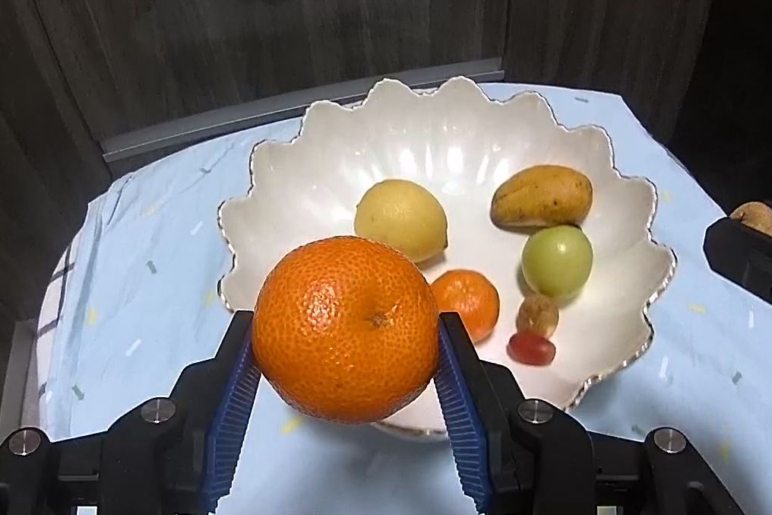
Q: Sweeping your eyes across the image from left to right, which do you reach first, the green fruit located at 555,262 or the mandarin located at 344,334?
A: The mandarin
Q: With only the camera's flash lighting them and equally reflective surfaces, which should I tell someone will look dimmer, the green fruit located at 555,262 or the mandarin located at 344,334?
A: The green fruit
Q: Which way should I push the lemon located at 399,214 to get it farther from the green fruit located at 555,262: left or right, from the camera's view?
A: Left
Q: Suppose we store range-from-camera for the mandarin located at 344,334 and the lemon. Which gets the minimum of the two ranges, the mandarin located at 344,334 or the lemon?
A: The mandarin
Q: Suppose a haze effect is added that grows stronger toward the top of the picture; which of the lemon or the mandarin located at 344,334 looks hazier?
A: The lemon
